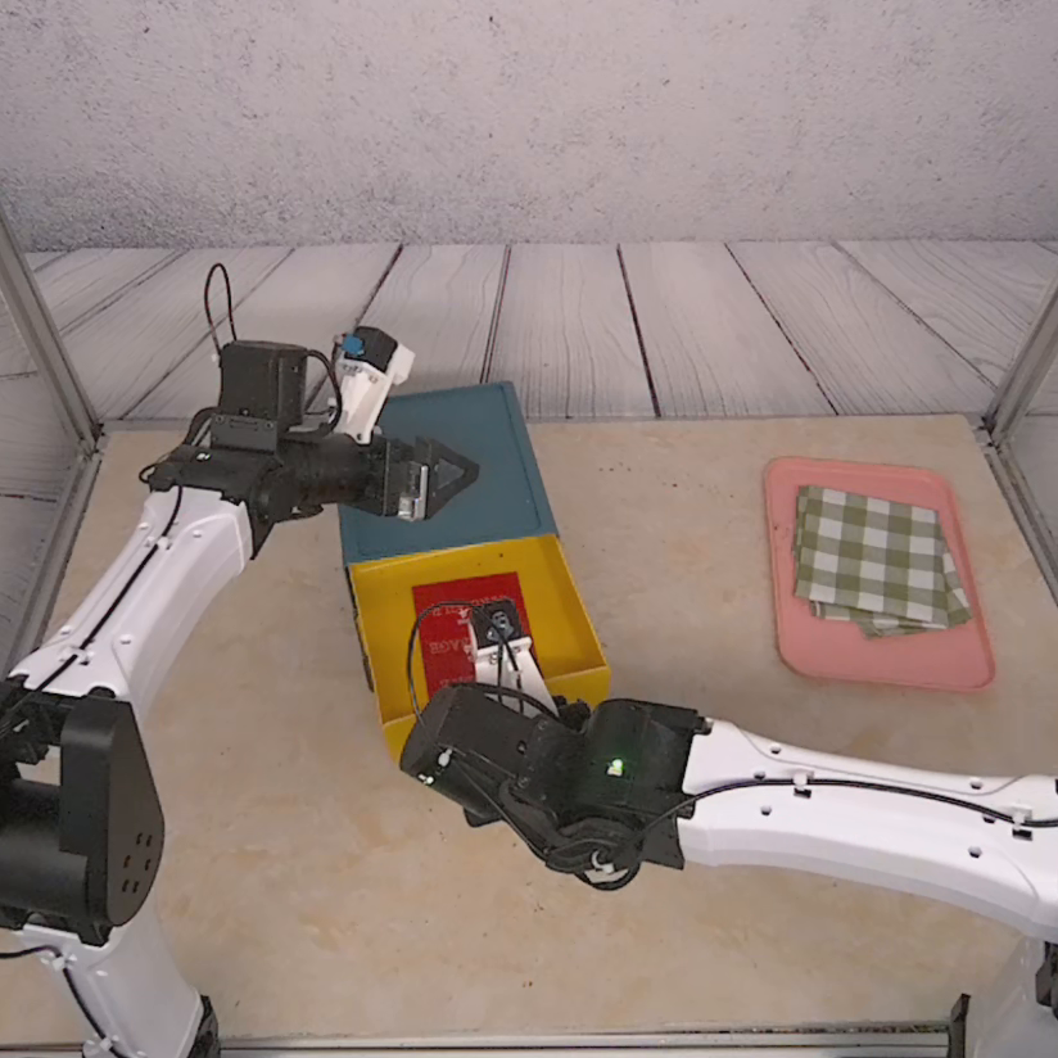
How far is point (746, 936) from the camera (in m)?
0.836
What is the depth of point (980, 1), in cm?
88.8
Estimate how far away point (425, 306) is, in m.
1.142
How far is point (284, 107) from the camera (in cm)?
96.2
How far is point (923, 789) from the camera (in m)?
0.466
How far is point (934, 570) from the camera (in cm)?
106.6
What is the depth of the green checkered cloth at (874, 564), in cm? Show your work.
Real size ~ 18.3 cm
Endpoints: (790, 552), (959, 576)
Apparent size = sqrt((959 - 790)**2 + (576 - 552)**2) = 171 px
Focal length ~ 970 px
Depth = focal length * real size / apparent size = 970 * 18.3 / 171 = 103.8 cm
